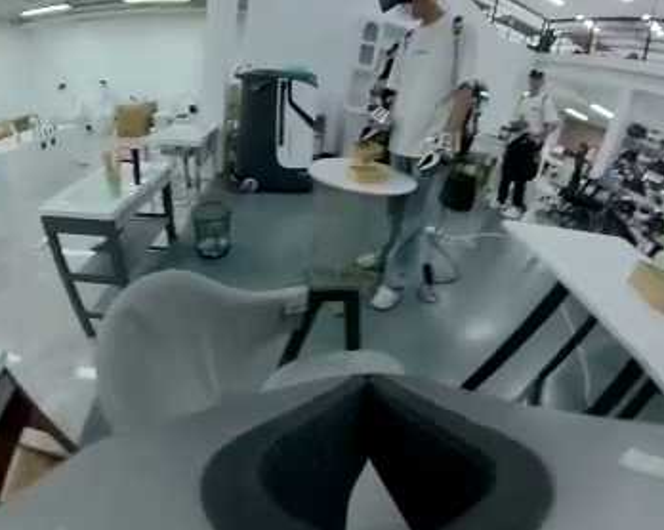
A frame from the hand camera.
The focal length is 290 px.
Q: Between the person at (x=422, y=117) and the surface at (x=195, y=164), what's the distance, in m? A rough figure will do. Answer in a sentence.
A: The vector from the person at (x=422, y=117) to the surface at (x=195, y=164) has a length of 1.8 meters.
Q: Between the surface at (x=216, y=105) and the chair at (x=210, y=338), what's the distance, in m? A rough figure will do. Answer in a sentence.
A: The vector from the surface at (x=216, y=105) to the chair at (x=210, y=338) has a length of 2.7 meters.
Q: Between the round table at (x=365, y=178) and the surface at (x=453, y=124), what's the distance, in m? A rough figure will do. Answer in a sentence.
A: The vector from the round table at (x=365, y=178) to the surface at (x=453, y=124) has a length of 0.5 meters.
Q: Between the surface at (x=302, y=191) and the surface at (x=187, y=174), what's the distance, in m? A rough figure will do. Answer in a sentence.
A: The vector from the surface at (x=302, y=191) to the surface at (x=187, y=174) has a length of 1.1 meters.
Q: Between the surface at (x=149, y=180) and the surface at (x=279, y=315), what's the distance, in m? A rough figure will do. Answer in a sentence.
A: The vector from the surface at (x=149, y=180) to the surface at (x=279, y=315) has a length of 1.2 meters.
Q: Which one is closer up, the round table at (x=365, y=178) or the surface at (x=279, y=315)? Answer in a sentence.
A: Comparing the round table at (x=365, y=178) with the surface at (x=279, y=315), the nearer to the camera is the surface at (x=279, y=315).
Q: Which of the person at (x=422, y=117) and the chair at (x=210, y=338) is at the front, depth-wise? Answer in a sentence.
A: Of the chair at (x=210, y=338) and the person at (x=422, y=117), the one nearer the lens is the chair.
